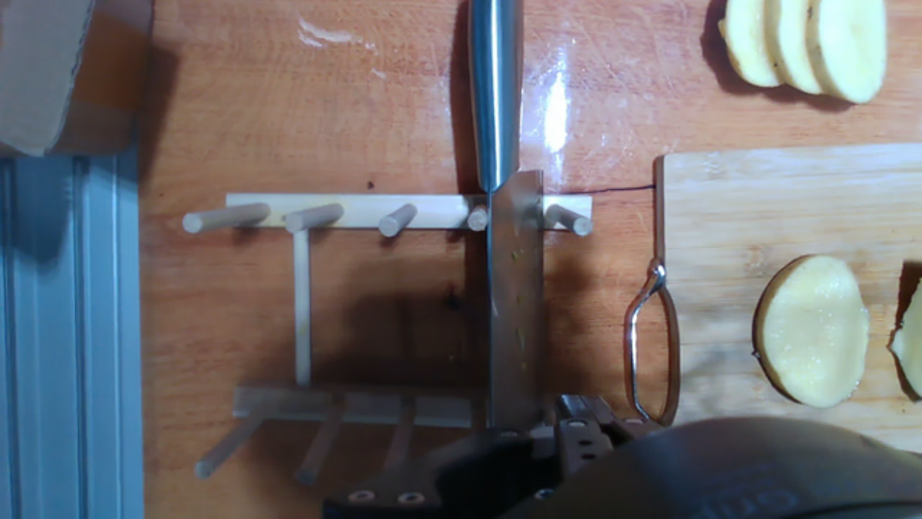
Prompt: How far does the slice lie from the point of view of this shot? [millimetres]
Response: The camera is 373 mm from the slice.

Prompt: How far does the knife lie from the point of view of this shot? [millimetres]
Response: The camera is 328 mm from the knife.

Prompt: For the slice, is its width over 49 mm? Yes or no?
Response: Yes

